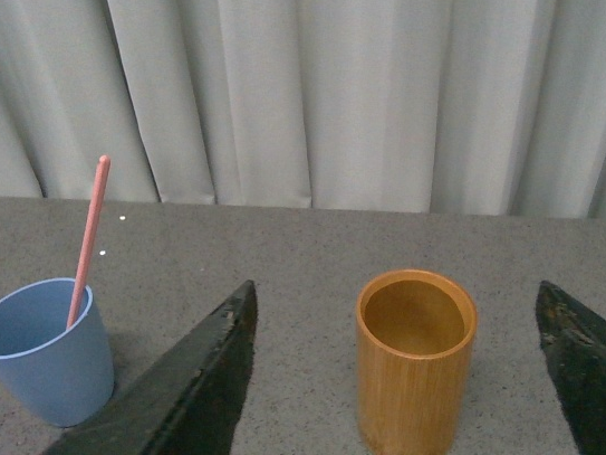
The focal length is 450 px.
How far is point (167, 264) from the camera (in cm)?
53.7
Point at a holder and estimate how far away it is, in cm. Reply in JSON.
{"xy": [417, 359], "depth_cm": 28.8}
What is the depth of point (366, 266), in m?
0.533
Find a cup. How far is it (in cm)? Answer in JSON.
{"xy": [49, 349], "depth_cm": 31.5}
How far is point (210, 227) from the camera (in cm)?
60.1
